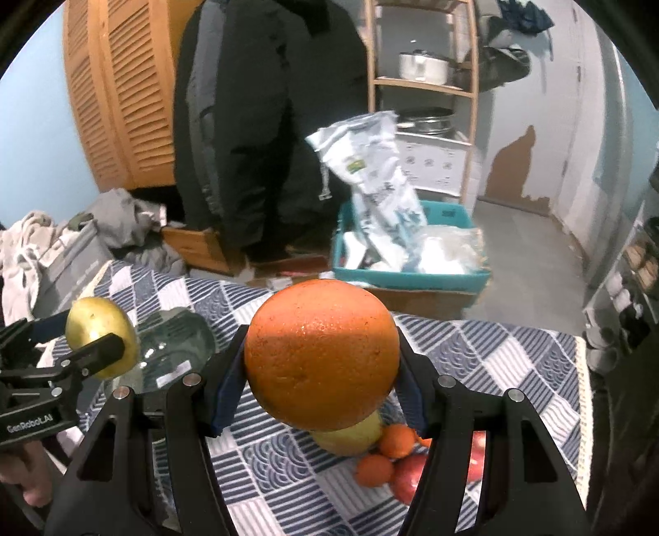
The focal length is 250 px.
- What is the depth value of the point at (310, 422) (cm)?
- It's about 8.0 centimeters away.
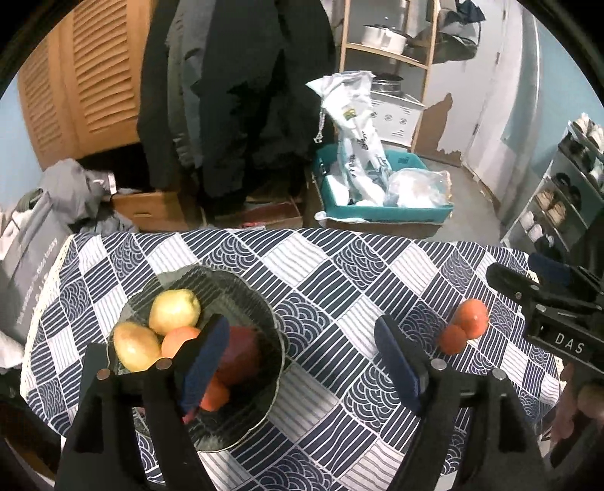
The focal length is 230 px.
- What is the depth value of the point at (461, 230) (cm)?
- It's about 102.3 centimeters away.
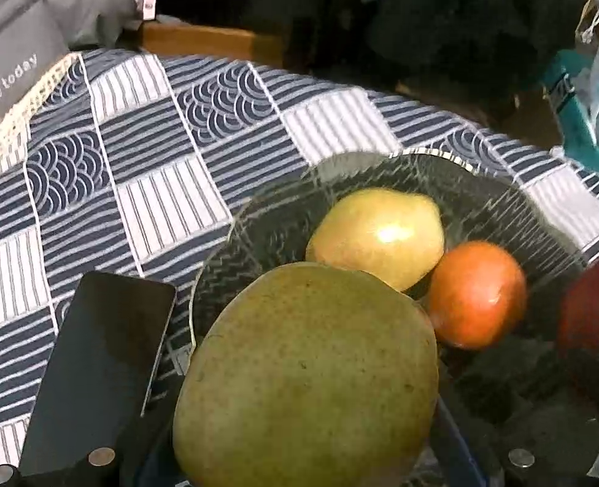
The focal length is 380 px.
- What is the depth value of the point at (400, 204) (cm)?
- It's about 20.5 centimeters away.
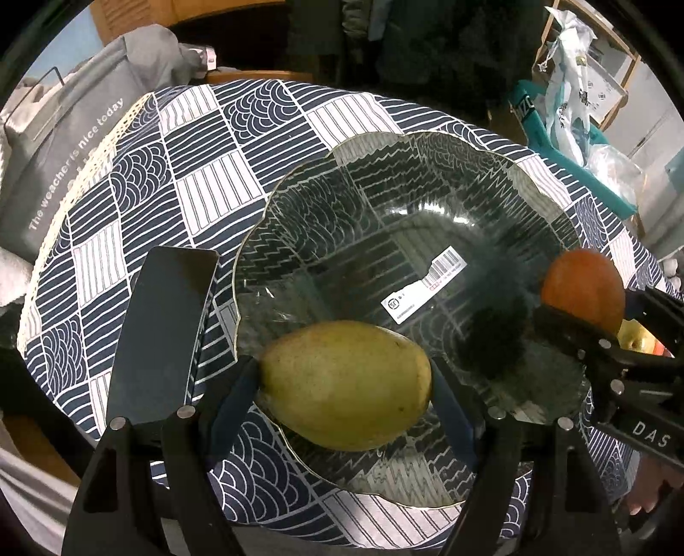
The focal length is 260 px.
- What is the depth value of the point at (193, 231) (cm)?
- It's about 19.5 centimeters away.
